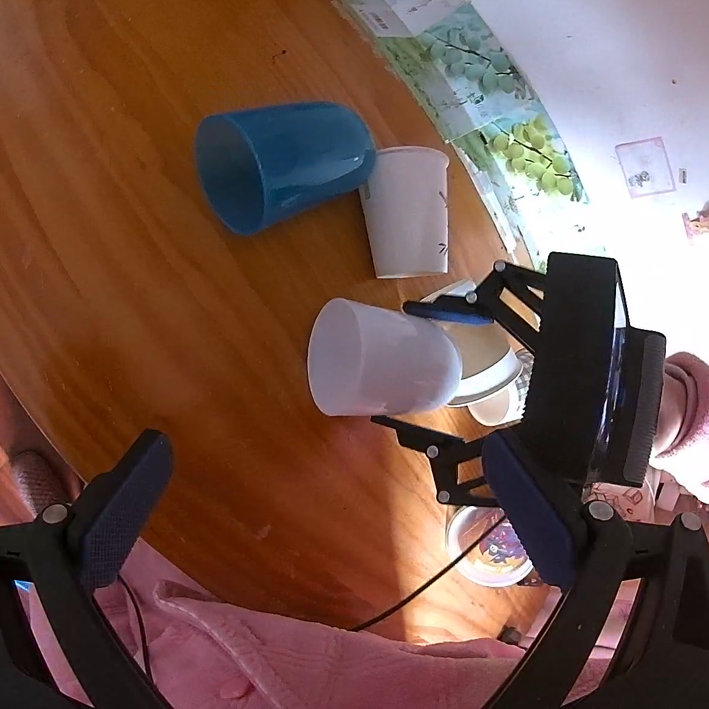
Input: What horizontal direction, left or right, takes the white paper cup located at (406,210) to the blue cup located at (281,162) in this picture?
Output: left
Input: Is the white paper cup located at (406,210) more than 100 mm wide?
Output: No.
